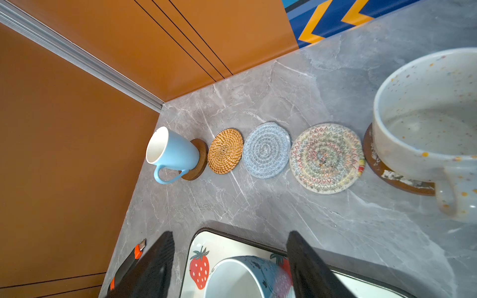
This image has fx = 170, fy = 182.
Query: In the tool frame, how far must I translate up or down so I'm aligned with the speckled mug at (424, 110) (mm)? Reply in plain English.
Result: It's 33 millimeters up.
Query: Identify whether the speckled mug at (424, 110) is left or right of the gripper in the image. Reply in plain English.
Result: I'd say right.
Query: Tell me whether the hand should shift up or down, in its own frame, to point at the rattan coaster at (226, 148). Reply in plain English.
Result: Move down.
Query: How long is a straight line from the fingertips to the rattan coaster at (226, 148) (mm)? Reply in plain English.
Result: About 306 millimeters from the rattan coaster at (226, 148).
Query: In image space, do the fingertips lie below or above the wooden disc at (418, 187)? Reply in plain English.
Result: The fingertips appear below the wooden disc at (418, 187) in the picture.
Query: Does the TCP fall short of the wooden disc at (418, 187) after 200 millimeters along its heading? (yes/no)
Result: no
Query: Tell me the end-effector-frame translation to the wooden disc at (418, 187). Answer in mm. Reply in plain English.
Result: Move the gripper 210 millimeters right, 38 millimeters down and 83 millimeters forward.
